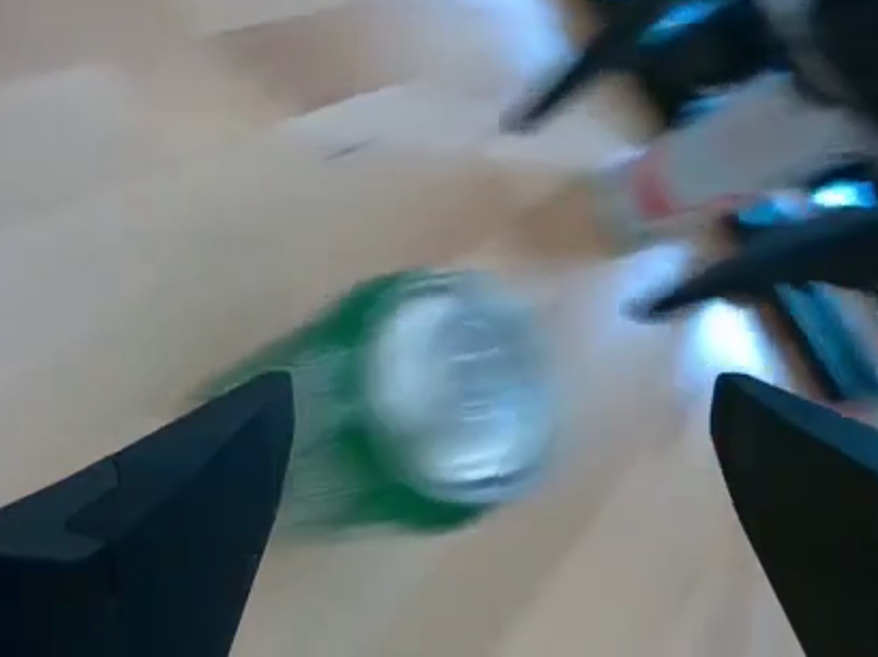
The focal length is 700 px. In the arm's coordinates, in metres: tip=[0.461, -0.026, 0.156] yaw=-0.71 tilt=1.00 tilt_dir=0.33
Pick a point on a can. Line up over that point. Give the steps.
Can: at (420, 401)
Going straight down, the gripper lands at: (317, 461)
Error right in the image: about 0.015 m
Error up in the image: about 0.013 m
Image right, in the arm's axes = (cos(yaw), sin(yaw)) = (cos(-0.71), sin(-0.71)) = (0.758, -0.652)
Image up, in the arm's axes = (-sin(yaw), cos(yaw)) = (0.652, 0.758)
Move = error right * image right + error up * image up = 0.015 * (0.758, -0.652) + 0.013 * (0.652, 0.758) = (0.020, 0.000) m
Goal = tip + move = (0.461, -0.026) + (0.020, 0.000) = (0.481, -0.026) m
Distance to move = sqrt(0.020^2 + 0.000^2) = 0.02000 m
Lined up already (within 0.02 m)? 0.02000 >= 0.02, so no
